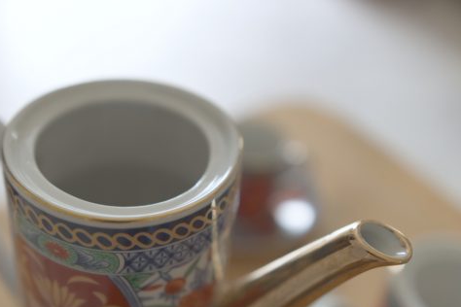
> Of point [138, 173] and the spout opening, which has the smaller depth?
The spout opening.
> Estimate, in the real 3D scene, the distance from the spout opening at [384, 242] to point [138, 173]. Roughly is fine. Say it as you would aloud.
Eleven centimetres.
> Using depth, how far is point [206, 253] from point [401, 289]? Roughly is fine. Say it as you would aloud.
Thirteen centimetres.
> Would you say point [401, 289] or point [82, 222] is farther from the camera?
Point [401, 289].
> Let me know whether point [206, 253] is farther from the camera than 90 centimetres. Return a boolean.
False
